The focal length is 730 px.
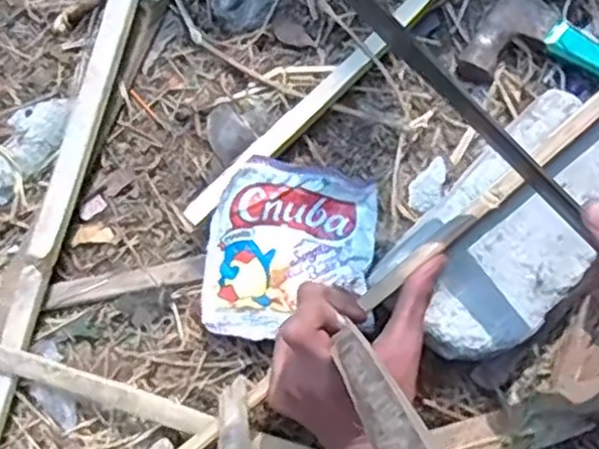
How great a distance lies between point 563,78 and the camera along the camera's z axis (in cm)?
58.1

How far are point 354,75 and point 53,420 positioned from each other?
337 millimetres

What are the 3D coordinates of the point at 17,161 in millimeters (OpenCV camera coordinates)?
(-215, -48, 544)

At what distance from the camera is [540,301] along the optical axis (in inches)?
19.29

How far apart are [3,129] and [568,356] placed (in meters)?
0.457

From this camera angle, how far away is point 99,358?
52.7cm

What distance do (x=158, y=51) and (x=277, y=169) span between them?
0.145m

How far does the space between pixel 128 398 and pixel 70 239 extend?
128 mm

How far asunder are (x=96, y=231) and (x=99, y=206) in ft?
0.061

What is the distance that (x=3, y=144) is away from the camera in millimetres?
546

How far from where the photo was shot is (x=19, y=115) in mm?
554

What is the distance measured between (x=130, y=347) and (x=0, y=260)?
0.391ft

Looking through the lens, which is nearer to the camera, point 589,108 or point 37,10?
point 589,108

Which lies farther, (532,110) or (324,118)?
(324,118)

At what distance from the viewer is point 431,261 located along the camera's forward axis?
474 mm

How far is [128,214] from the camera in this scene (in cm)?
54.7

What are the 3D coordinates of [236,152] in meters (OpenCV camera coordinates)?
(-0.048, -0.055, 0.550)

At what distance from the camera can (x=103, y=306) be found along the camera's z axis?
1.746 ft

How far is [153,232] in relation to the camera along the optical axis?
0.548 m

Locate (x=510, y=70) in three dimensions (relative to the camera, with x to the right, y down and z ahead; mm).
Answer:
(168, -122, 585)

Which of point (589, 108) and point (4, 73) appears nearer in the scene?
point (589, 108)
